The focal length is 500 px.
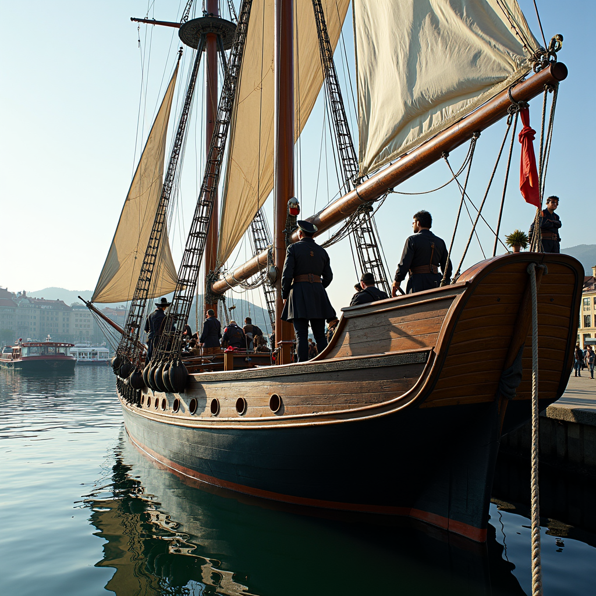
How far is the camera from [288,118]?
9.17m

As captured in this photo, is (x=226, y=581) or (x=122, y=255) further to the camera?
(x=122, y=255)

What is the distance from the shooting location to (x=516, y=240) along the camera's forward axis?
46.0 ft

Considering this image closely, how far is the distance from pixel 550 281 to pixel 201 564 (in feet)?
13.8

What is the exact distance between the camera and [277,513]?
596 centimetres

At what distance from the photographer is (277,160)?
8.97m

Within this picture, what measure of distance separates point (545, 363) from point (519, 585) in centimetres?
199

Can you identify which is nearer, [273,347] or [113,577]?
[113,577]

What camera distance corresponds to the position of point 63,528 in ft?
19.6

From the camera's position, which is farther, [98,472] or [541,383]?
[98,472]

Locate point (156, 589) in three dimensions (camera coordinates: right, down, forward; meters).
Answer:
(-1.24, 2.55, 4.34)

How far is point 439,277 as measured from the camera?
18.1 feet

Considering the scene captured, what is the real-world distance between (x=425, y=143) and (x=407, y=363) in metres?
2.73

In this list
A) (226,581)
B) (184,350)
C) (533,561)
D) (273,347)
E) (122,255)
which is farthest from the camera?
(122,255)

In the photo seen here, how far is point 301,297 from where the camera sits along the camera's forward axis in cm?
601

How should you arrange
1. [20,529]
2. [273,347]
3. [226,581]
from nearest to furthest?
[226,581], [20,529], [273,347]

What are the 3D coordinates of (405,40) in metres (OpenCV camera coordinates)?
(1.27, -3.04, 5.86)

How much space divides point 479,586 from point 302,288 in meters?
3.48

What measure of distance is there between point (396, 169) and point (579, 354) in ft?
66.9

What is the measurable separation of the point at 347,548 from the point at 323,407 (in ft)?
4.53

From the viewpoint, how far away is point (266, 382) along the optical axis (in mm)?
5867

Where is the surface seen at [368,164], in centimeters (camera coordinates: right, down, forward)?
(94, -178, 662)

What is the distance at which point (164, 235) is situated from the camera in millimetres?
18703
